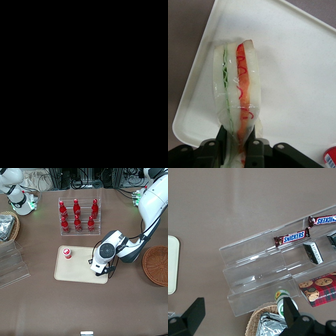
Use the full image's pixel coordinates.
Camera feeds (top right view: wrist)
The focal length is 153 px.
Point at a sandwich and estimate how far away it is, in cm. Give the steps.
Pixel: (235, 85)
Edge pixels: (214, 99), (260, 94)
Size in pixels = sqrt((260 - 214)^2 + (99 - 94)^2) = 46 px
Actual size ≈ 4.2 cm
Depth = focal length * actual size / size in pixels = 153 * 4.2 / 46 = 14.0 cm
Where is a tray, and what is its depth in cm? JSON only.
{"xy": [320, 81], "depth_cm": 23.4}
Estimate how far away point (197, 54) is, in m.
0.213
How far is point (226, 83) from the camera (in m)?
0.137
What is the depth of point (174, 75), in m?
0.227
